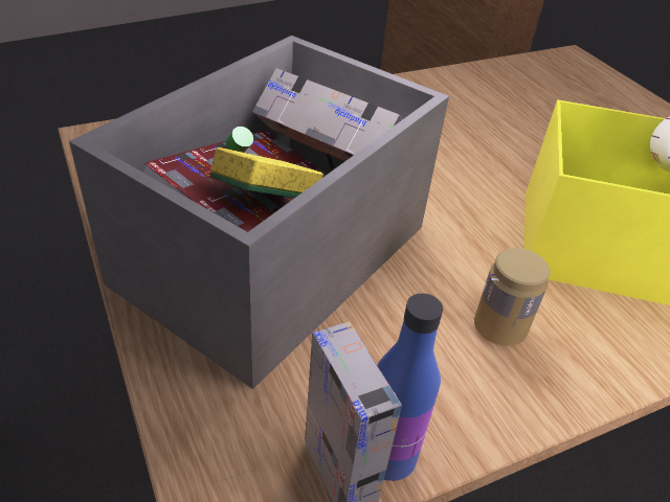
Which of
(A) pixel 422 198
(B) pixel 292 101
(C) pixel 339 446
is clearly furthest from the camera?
(A) pixel 422 198

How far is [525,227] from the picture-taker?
0.977 meters

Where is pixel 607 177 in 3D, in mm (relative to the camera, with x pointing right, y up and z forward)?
(421, 114, 993)

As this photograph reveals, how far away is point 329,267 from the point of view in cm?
75.0

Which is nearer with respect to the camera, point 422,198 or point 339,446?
point 339,446

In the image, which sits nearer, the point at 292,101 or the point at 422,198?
the point at 292,101

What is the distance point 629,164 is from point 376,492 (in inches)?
25.74

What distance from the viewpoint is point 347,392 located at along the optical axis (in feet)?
1.698

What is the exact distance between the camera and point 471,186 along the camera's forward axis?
105.3cm

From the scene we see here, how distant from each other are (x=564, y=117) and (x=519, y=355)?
0.377 m

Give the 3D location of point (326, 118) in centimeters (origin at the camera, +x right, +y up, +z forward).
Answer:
(-1.2, 17.2, 82.9)

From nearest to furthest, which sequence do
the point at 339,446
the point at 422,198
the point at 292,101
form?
the point at 339,446 < the point at 292,101 < the point at 422,198

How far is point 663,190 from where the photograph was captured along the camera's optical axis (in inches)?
38.79

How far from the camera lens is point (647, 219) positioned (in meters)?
0.800

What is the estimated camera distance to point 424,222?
97.5 centimetres

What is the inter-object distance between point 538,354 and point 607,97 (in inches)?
29.55

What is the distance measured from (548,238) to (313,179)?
1.113 ft

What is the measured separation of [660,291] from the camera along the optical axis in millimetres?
867

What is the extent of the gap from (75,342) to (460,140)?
45.74 inches

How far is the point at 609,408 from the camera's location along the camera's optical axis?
744 millimetres

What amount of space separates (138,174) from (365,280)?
35.0 centimetres

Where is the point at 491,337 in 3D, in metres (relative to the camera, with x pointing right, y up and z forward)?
(0.194, -0.107, 0.793)
